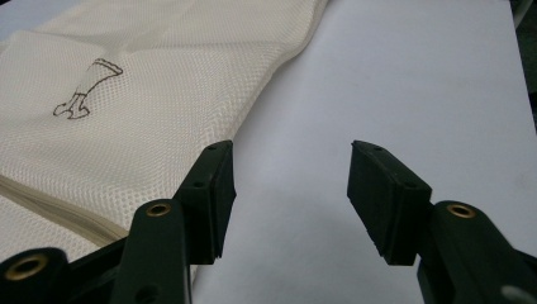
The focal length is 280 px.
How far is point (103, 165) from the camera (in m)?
0.222
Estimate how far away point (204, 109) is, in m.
0.238
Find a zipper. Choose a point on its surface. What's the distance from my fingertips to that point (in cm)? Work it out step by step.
Where the fingertips would meet: at (289, 173), depth ≈ 11.2 cm
Zipper: at (71, 217), depth ≈ 19.5 cm
Forward = object depth − fingertip depth = 19.5 − 11.2 = 8.3 cm
Right of the fingertips ≈ -14.9 cm
Down from the fingertips ≈ 3.8 cm
Distance = √(forward² + right² + down²) = √(8.3² + (-14.9)² + 3.8²) = 17.5 cm
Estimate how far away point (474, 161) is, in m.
0.194
